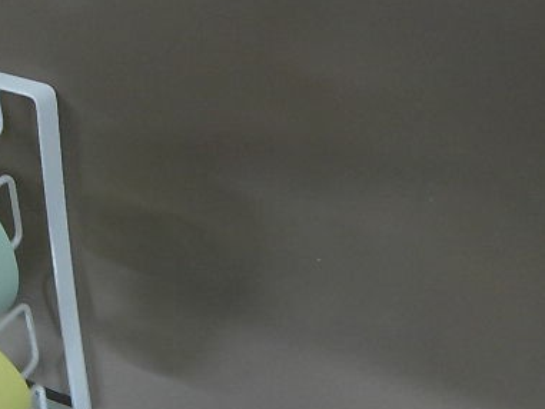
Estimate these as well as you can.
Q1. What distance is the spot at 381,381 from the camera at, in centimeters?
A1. About 33.7 cm

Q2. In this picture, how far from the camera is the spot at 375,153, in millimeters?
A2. About 278 mm

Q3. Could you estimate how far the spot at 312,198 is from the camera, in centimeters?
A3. About 29.9 cm

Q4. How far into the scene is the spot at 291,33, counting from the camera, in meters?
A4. About 0.264 m

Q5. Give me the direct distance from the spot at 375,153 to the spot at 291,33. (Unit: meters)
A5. About 0.061 m

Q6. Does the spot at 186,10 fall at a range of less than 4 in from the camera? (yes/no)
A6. No

